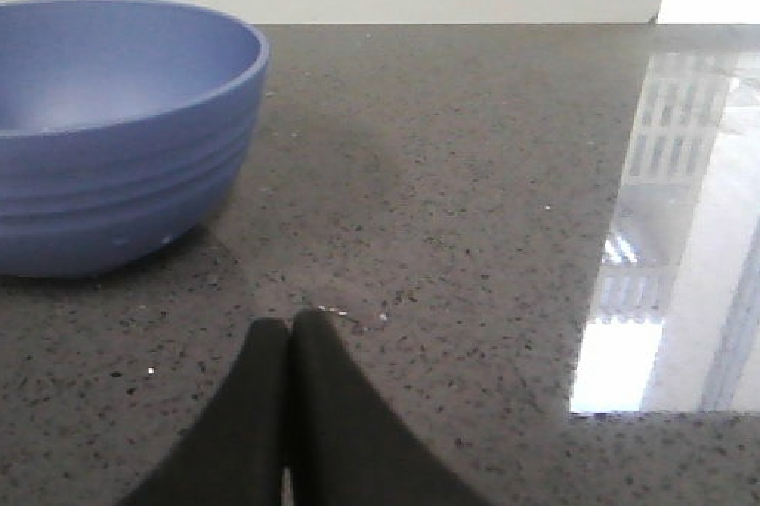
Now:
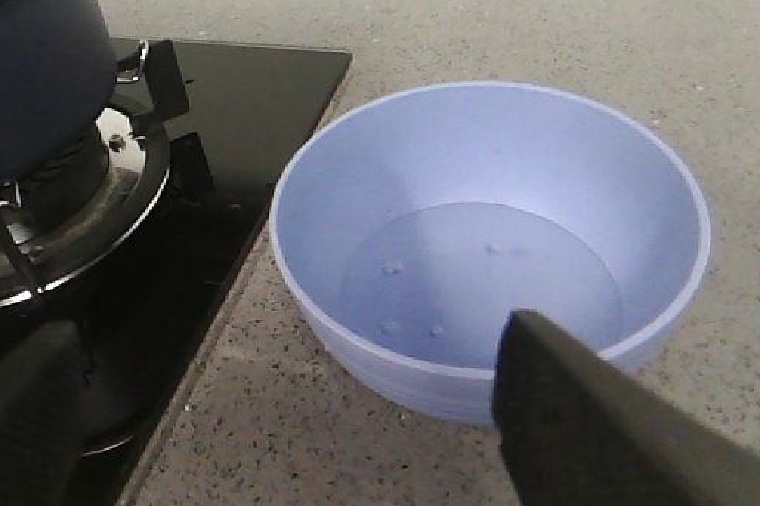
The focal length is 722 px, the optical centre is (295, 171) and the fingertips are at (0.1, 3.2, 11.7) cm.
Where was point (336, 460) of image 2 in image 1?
out of view
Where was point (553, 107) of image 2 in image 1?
[148, 14]
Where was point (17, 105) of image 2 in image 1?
out of view
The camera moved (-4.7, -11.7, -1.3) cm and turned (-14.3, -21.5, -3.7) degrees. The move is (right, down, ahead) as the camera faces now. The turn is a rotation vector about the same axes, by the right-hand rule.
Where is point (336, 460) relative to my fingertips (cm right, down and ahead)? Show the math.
Match in image 1: out of view, so can't triangulate
Estimated depth ≈ 26.9 cm
Right of the camera = (x - centre x) * depth / focal length = (336 - 295) * 26.9 / 722 = 1.5 cm
Down from the camera = (y - centre y) * depth / focal length = (460 - 171) * 26.9 / 722 = 10.8 cm
From the fingertips = (right, down, depth) - fingertips = (1.5, 10.8, 26.9) - (0.1, 3.2, 11.7) = (1.4, 7.6, 15.2) cm
Between the fingers? no
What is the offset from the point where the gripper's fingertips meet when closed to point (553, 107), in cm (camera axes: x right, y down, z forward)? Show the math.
Match in image 1: (148, 14)
Lens distortion: small
Corrected for the turn = (148, 14) rotated by (14.3, 21.5, 3.7) degrees = (440, -192)
Parallax in y = -192 - 107 = -299 px
Pixels from centre = -192 - 171 = -363 px
Depth = (focal length * move down - pixels from centre * move ahead) / parallax = (722 * (-11.7) - (-363) * (-1.3)) / (-299) = (-8447.4 - 471.9) / (-299) = -8919.3 / (-299) = 29.8 cm
Right of the camera = (x - centre x) * depth / focal length = (553 - 295) * 29.8 / 722 = 10.6 cm
Down from the camera = (y - centre y) * depth / focal length = (107 - 171) * 29.8 / 722 = -2.6 cm
From the fingertips = (right, down, depth) - fingertips = (10.6, -2.6, 29.8) - (0.1, 3.2, 11.7) = (10.5, -5.8, 18.1) cm
Between the fingers? no
